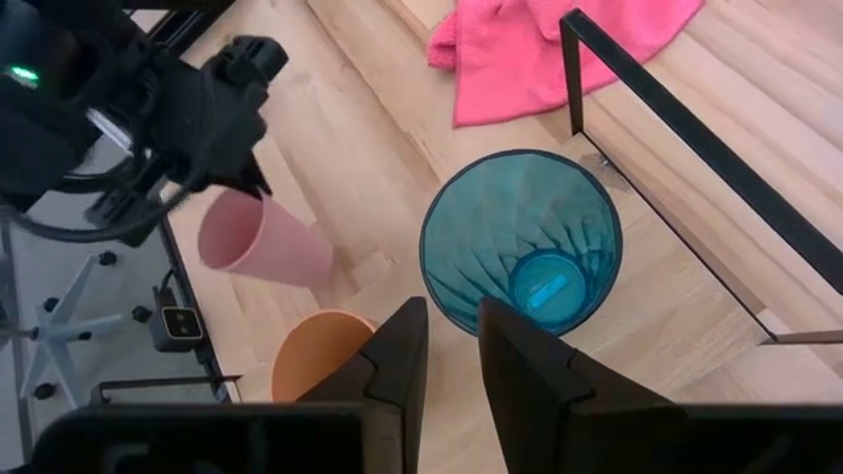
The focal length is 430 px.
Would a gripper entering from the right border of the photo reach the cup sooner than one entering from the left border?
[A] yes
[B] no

B

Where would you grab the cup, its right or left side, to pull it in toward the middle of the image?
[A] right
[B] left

A

